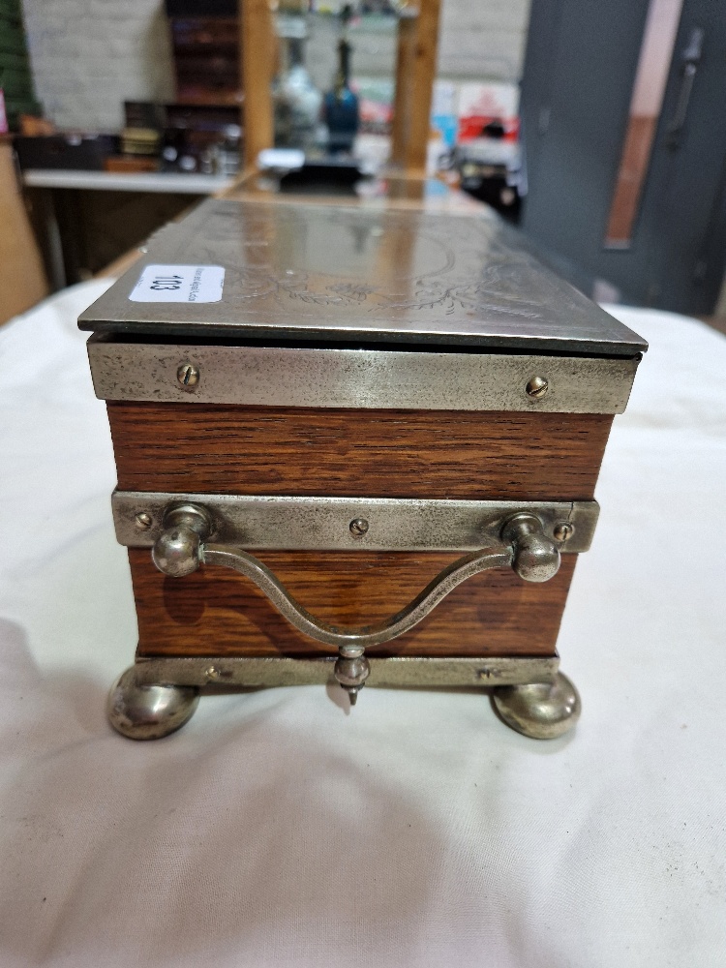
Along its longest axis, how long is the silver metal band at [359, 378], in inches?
Approx. 5.5 inches.
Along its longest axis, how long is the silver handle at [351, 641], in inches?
Approx. 4.3 inches.
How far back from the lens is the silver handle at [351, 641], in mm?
Approx. 233 millimeters.
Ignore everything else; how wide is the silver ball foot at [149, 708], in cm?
Approx. 2.8 centimeters.
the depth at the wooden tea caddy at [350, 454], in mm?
Approx. 229 millimeters.
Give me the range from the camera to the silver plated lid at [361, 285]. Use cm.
Approx. 26.0 centimeters.
